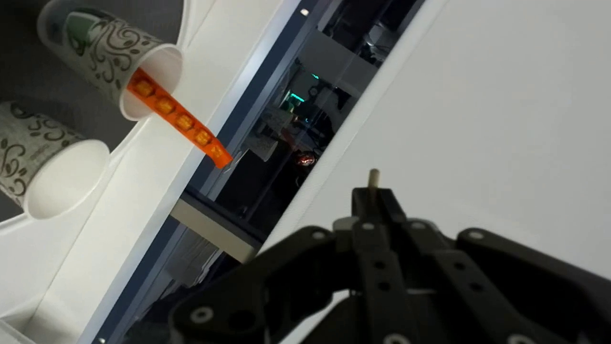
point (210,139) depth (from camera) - 43 cm
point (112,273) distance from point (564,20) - 103 cm
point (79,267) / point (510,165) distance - 89 cm
